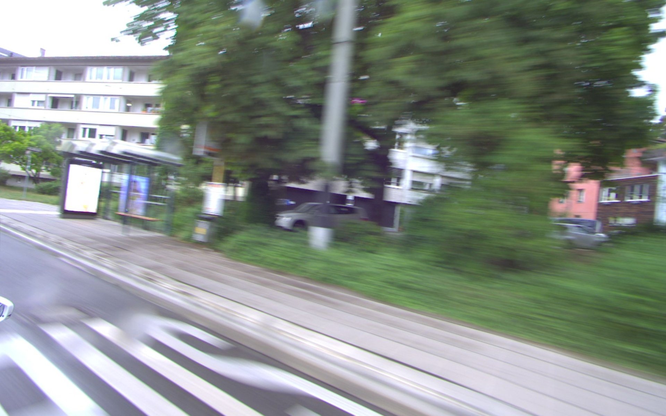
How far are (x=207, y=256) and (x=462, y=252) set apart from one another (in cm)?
600

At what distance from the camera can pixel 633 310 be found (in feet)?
15.0

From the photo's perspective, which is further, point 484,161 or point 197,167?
point 197,167

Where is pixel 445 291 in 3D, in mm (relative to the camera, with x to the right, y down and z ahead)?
(1990, 1274, 6124)

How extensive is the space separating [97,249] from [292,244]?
438 centimetres

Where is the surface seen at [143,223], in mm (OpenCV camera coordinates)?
(-7143, 236, 12803)

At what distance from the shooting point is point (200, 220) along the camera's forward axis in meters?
10.8

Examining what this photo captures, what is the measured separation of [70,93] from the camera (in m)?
33.8

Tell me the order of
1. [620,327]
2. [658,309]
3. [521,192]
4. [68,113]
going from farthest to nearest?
[68,113], [521,192], [620,327], [658,309]

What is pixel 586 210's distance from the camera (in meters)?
44.2

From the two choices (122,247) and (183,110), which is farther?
(183,110)

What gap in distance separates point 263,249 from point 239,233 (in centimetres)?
223

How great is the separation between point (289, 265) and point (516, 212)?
4785 mm

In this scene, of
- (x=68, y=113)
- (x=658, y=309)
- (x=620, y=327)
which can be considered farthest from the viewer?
(x=68, y=113)

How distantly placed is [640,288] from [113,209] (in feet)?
56.6

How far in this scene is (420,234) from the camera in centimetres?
772

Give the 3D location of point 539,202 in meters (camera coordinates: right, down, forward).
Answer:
(3.71, -0.25, 6.18)

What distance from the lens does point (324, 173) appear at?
8273 millimetres

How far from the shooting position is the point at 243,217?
39.8ft

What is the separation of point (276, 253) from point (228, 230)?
10.9ft

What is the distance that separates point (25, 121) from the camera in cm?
3538

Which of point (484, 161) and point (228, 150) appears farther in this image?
point (228, 150)

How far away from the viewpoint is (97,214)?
46.8 feet
